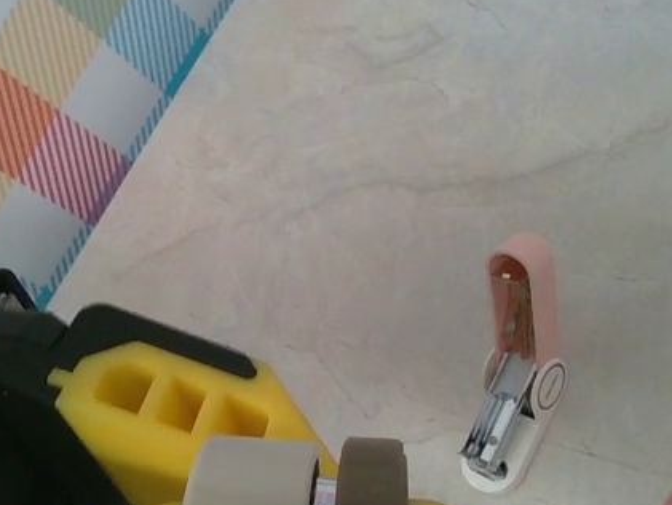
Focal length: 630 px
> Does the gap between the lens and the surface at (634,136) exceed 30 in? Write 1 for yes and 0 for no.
0
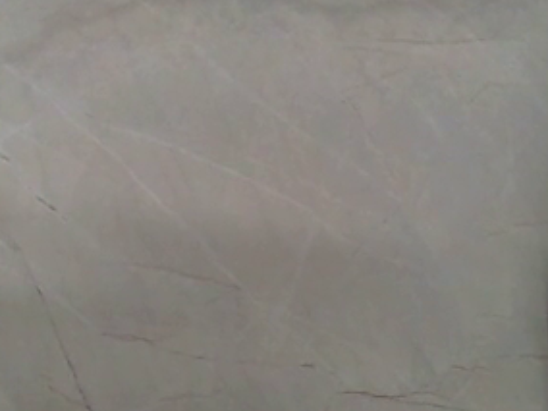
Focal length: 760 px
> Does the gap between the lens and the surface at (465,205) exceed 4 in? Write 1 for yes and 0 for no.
1
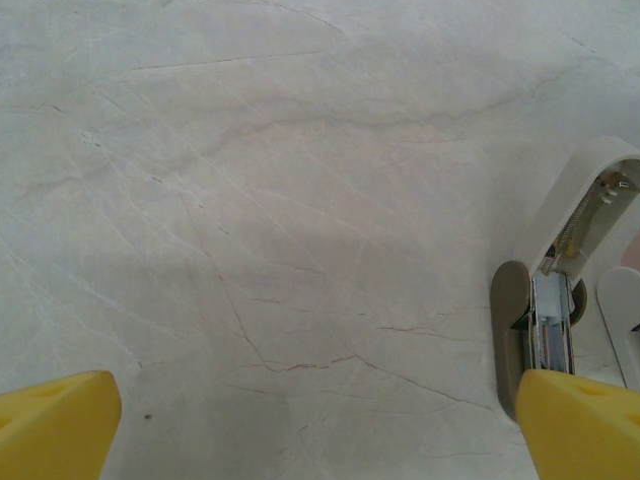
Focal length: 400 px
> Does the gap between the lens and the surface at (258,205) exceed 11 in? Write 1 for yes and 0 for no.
0
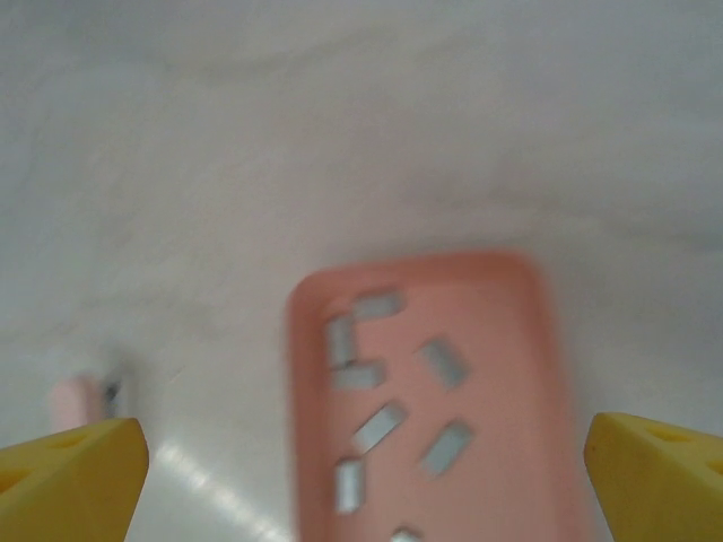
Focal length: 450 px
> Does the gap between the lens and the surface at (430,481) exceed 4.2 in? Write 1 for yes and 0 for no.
1
